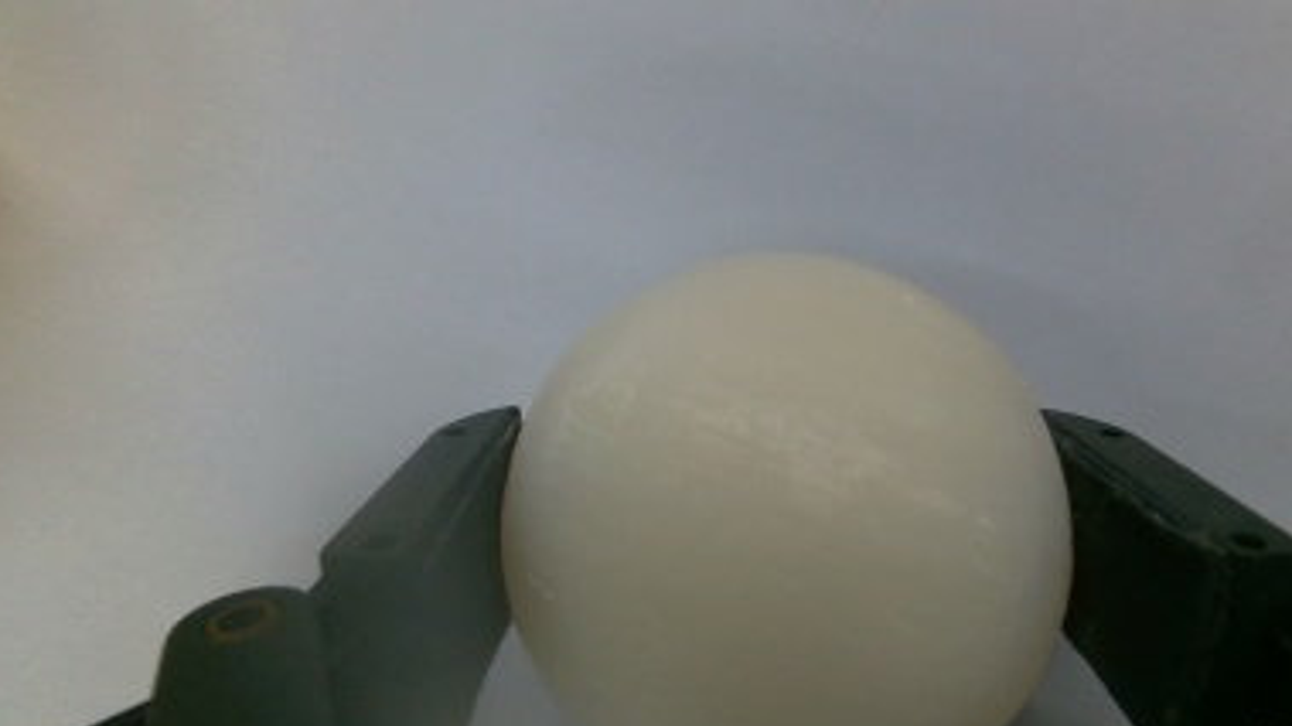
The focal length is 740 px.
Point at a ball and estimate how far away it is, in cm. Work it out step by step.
Location: (785, 519)
Edge pixels: (506, 536), (1068, 536)
Size in the image = 1068 − 506 = 562 px
Actual size ≈ 5.7 cm
Depth = focal length × actual size ÷ size in the image = 740 × 5.7 ÷ 562 = 7.5 cm
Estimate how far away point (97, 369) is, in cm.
13.4
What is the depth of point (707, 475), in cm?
7.0
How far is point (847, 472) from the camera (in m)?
0.07
